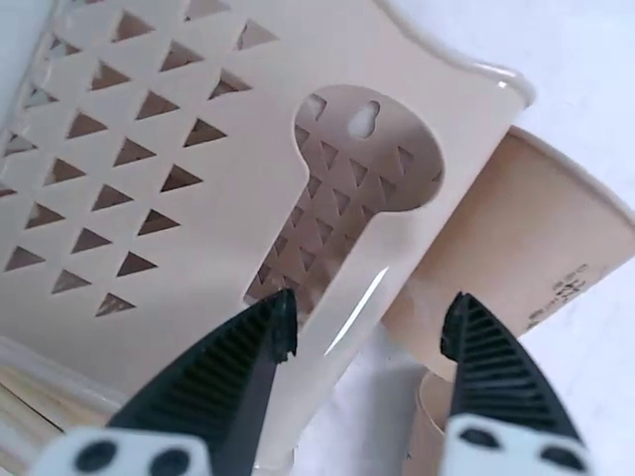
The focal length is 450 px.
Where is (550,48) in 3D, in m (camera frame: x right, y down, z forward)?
(0.119, -0.091, 0.225)

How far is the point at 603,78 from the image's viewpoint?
0.748 ft

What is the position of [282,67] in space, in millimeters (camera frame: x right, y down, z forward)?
(-10, -57, 157)

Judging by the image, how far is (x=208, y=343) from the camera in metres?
0.107

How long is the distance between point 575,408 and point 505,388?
22.1 cm

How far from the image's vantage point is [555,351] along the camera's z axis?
10.13 inches

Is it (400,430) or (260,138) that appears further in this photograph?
(400,430)

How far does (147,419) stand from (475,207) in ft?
0.480

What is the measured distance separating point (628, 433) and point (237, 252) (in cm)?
26.4

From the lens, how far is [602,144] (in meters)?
0.234

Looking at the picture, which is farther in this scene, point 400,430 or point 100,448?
point 400,430

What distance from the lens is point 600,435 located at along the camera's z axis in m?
0.268

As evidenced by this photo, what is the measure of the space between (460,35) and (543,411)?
7.67 inches

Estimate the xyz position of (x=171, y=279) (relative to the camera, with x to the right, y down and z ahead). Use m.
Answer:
(-0.054, 0.018, 0.173)

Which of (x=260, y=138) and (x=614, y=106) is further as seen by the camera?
(x=614, y=106)

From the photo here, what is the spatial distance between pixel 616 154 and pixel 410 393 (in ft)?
0.558

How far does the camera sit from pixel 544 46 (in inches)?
8.85

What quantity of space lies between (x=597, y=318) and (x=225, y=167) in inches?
8.77

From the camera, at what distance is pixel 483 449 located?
0.242 ft

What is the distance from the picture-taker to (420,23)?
22.4cm

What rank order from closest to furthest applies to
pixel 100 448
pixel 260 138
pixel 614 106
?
pixel 100 448
pixel 260 138
pixel 614 106

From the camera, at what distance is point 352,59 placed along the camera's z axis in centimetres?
15.5

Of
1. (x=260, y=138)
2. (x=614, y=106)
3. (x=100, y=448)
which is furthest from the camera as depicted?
(x=614, y=106)
